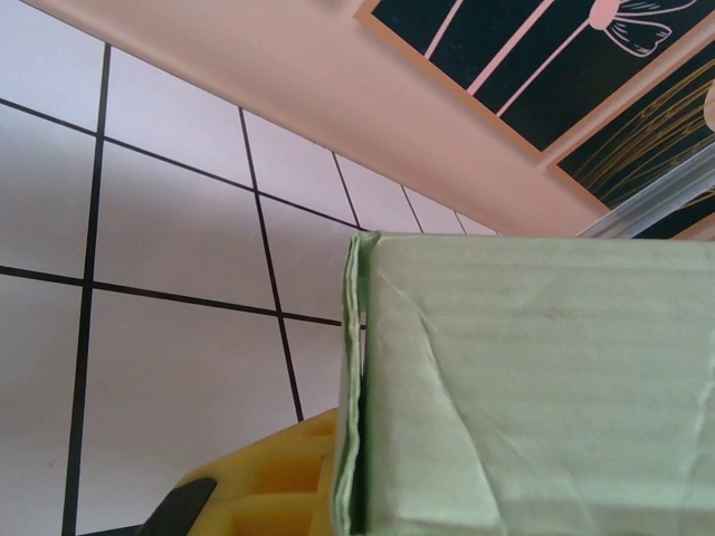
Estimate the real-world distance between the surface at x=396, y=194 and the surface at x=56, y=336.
approximately 0.353 metres
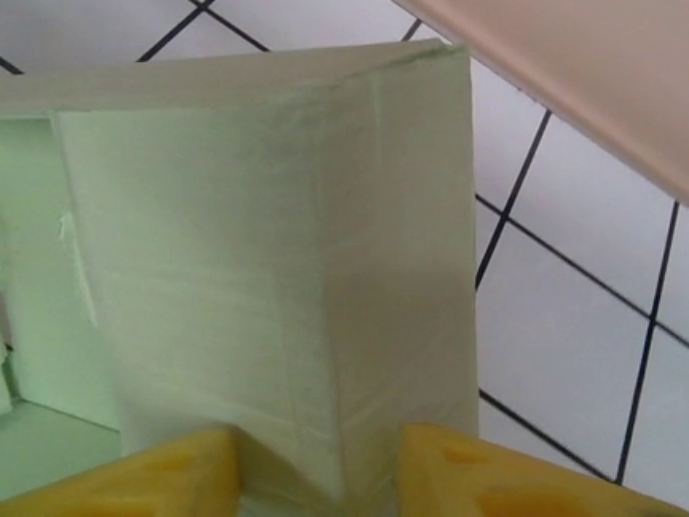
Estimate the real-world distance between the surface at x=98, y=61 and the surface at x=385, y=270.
approximately 0.255 metres
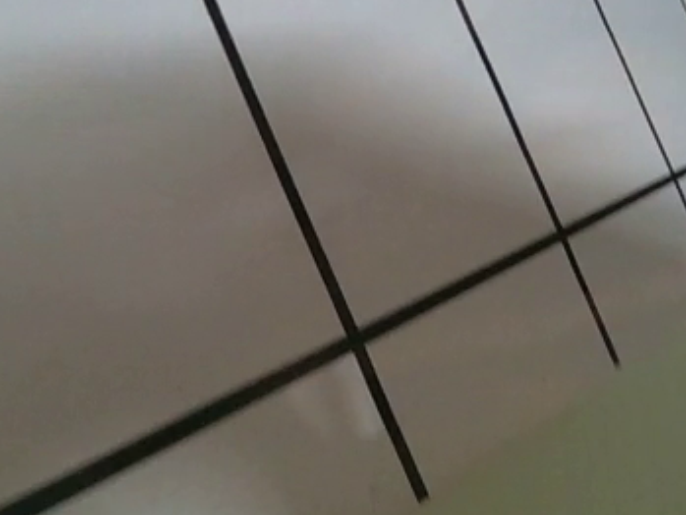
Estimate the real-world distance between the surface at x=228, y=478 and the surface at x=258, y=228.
approximately 0.051 metres
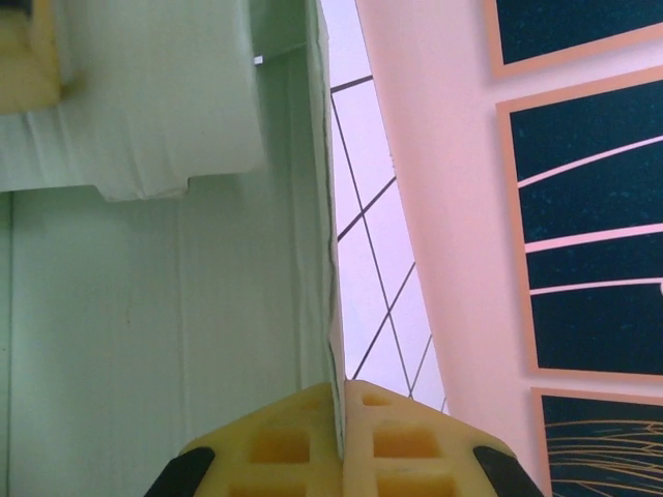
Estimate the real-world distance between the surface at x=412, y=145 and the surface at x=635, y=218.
approximately 0.224 metres
